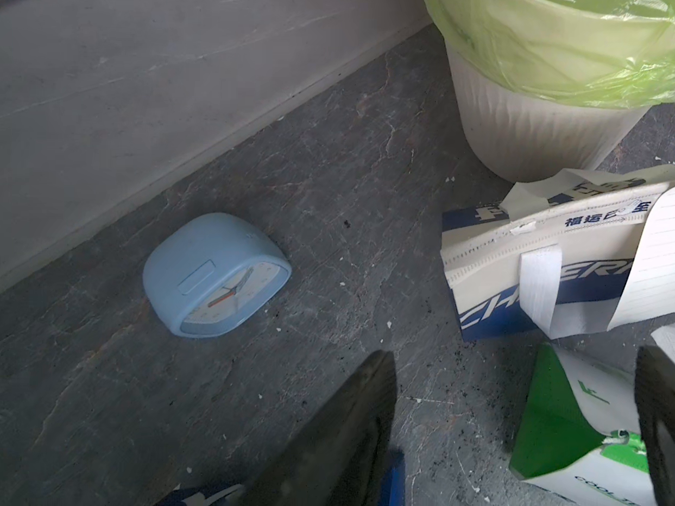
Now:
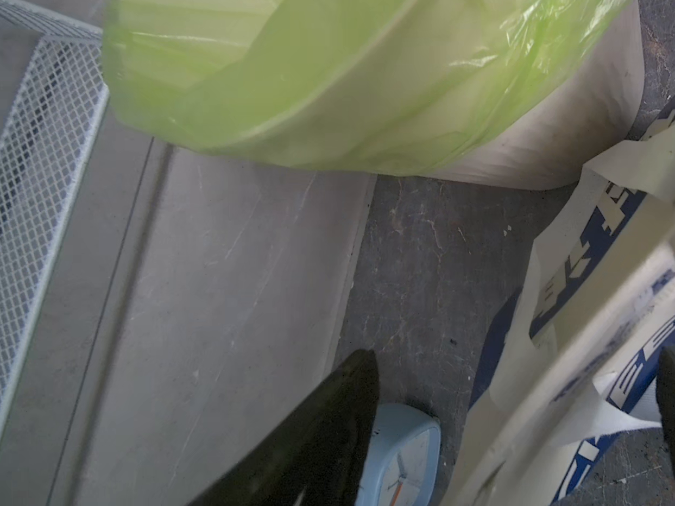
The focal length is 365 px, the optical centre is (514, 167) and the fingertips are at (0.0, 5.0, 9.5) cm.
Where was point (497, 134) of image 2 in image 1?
[566, 104]
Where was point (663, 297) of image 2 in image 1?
[631, 218]
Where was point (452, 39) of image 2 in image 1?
[627, 45]
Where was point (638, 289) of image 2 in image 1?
[634, 197]
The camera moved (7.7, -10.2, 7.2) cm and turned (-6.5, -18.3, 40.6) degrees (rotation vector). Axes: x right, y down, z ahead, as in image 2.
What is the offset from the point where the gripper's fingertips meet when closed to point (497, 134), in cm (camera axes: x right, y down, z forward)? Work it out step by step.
In image 1: (566, 104)
Lens distortion: small
Corrected for the turn = (566, 104) rotated by (6.5, 18.3, -40.6) degrees = (610, -7)
Disparity in y = -7 - 134 = -141 px
Pixels from centre = -7 - 167 = -174 px
Depth = (focal length * move down - pixels from centre * move ahead) / disparity = (365 * (-10.2) - (-174) * 7.2) / (-141) = (-3723 - (-1252.8)) / (-141) = -2470.2 / (-141) = 17.5 cm
Right of the camera = (x - centre x) * depth / focal length = (497 - 514) * 17.5 / 365 = -0.8 cm
Down from the camera = (y - centre y) * depth / focal length = (134 - 167) * 17.5 / 365 = -1.6 cm
Offset = (right, down, depth) - fingertips = (-0.8, -1.6, 17.5) - (0.0, 5.0, 9.5) = (-0.8, -6.6, 8.0) cm
Between the fingers? no
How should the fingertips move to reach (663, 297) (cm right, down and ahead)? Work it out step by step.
In image 1: (631, 218)
Lens distortion: small
Corrected for the turn = (631, 218) rotated by (6.5, 18.3, -40.6) degrees = (761, 35)
Disparity in y = 35 - 297 = -262 px
Pixels from centre = 35 - 167 = -132 px
Depth = (focal length * move down - pixels from centre * move ahead) / disparity = (365 * (-10.2) - (-132) * 7.2) / (-262) = (-3723 - (-950.4)) / (-262) = -2772.6 / (-262) = 10.6 cm
Right of the camera ~ 4.3 cm
Down from the camera ~ 3.6 cm
Offset = (right, down, depth) - fingertips = (4.3, 3.6, 10.6) - (0.0, 5.0, 9.5) = (4.3, -1.4, 1.1) cm
Between the fingers? no
